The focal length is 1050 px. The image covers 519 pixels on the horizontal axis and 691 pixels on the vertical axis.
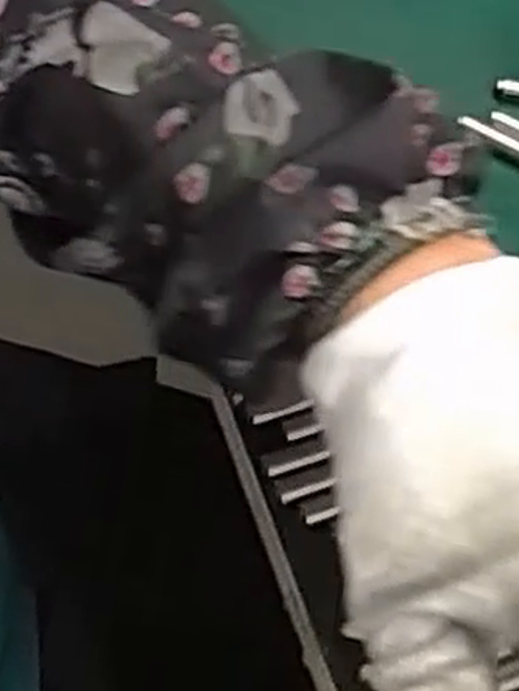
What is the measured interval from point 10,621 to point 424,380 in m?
0.292

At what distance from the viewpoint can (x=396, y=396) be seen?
0.213m

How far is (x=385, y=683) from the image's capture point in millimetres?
203

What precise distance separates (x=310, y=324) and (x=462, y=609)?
0.063m

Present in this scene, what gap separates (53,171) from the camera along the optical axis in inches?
10.10

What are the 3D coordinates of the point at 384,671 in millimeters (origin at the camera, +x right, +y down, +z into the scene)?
(21, 56, 202)

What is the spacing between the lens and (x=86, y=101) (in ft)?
0.782

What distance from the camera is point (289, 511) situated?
1.033ft

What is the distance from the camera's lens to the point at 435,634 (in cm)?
19.8

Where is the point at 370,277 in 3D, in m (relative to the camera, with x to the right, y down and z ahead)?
(0.022, -0.014, 0.221)

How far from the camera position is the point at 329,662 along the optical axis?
0.997 feet

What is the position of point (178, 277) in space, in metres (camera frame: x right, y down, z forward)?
(-0.018, -0.015, 0.238)

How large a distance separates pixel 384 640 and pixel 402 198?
86 mm

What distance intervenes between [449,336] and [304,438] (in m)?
0.110

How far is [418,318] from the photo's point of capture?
0.218m

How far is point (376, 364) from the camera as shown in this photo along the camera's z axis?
219 millimetres

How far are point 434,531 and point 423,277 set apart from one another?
0.166 ft

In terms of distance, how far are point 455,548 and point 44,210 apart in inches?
5.55
